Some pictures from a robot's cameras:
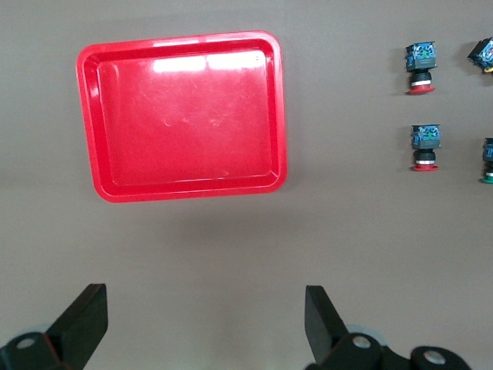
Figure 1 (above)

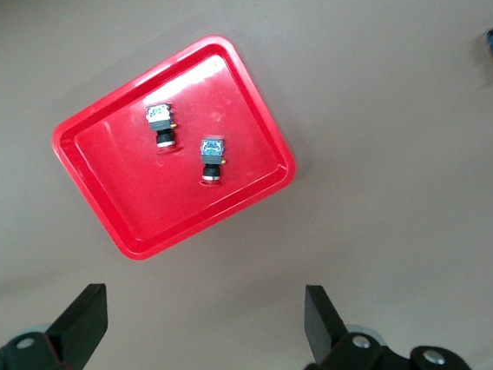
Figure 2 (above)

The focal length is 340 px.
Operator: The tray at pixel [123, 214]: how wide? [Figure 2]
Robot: 330 millimetres
